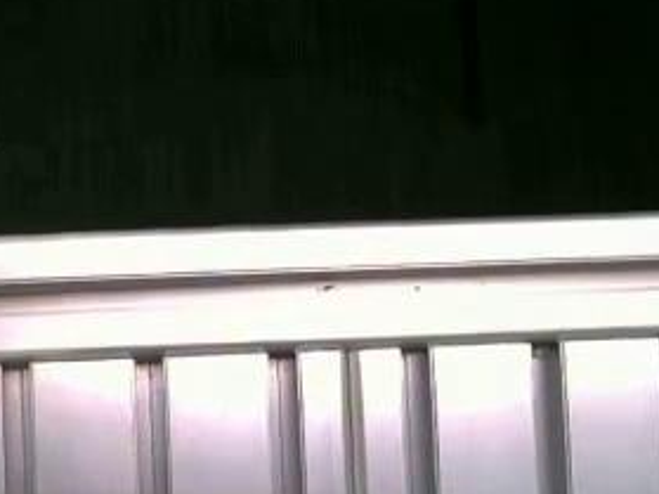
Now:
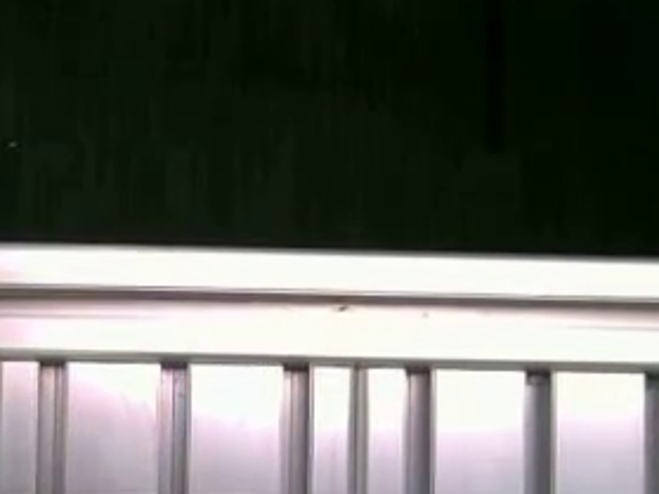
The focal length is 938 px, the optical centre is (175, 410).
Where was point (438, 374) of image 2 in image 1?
[436, 352]
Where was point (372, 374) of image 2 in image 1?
[364, 357]
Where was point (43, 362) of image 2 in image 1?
[6, 365]
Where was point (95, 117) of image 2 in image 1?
[67, 115]
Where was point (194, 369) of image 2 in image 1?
[171, 363]
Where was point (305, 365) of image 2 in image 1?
[291, 351]
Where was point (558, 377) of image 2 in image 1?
[566, 346]
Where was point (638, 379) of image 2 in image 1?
[653, 344]
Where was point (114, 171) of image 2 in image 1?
[89, 169]
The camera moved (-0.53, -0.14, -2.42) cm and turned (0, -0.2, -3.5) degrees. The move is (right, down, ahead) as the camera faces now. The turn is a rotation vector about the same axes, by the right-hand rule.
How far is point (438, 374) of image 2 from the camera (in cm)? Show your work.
In image 1: (436, 352)
Lens distortion: small
With the camera's turn undone = (436, 352) rotated by (0, 0.2, 3.5) degrees = (443, 368)
Shift in y = 368 - 374 = -6 px, too small to triangulate
Depth by eye ≈ 30.5 cm
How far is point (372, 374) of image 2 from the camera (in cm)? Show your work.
In image 1: (364, 357)
Lens distortion: small
With the camera's turn undone = (364, 357) rotated by (0, 0.2, 3.5) degrees = (370, 369)
Shift in y = 369 - 374 = -5 px, too small to triangulate
Depth by eye ≈ 30.5 cm
